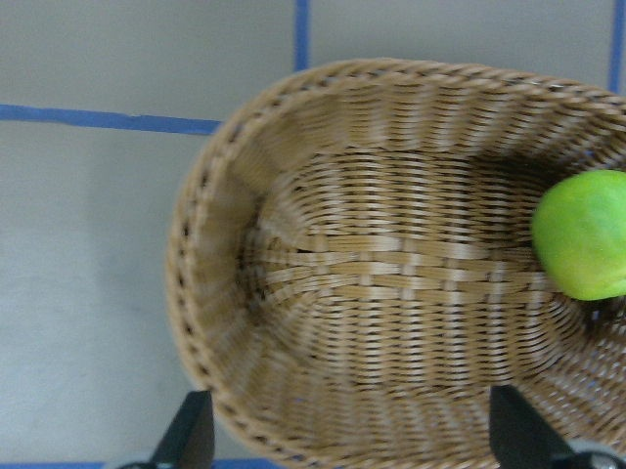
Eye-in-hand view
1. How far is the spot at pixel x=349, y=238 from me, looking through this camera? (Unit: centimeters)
30.6 cm
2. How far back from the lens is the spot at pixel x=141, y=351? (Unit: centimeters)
30.6 cm
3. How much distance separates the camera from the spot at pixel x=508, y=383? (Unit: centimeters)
33.3 cm
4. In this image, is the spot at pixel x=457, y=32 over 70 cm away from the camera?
nope
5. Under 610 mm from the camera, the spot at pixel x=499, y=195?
yep
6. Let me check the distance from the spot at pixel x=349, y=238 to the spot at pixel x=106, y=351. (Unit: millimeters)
179 mm
